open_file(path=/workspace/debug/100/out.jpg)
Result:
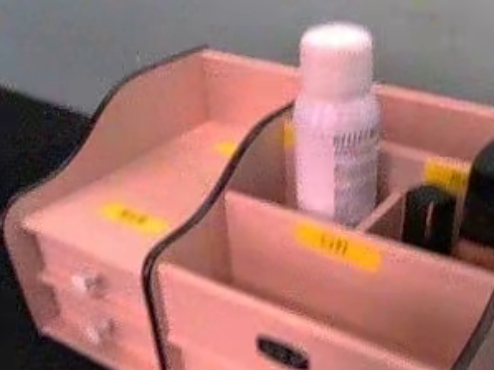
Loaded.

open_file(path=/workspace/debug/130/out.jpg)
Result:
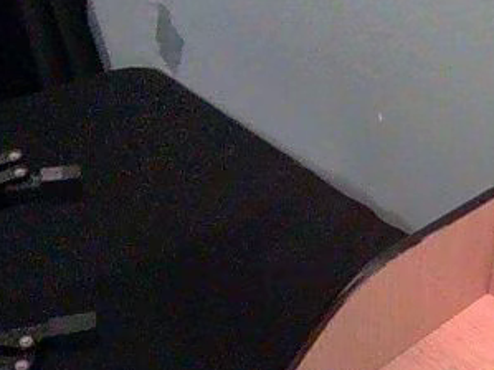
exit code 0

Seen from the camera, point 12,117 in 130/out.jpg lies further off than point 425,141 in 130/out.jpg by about 28.9 cm.
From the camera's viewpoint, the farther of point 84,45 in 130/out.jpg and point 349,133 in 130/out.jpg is point 84,45 in 130/out.jpg.
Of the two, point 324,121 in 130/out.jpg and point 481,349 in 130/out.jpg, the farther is point 324,121 in 130/out.jpg.
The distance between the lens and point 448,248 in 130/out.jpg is 25.1 cm.
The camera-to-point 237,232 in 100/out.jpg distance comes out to 37.2 cm.
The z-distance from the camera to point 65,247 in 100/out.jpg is 38.3 cm.
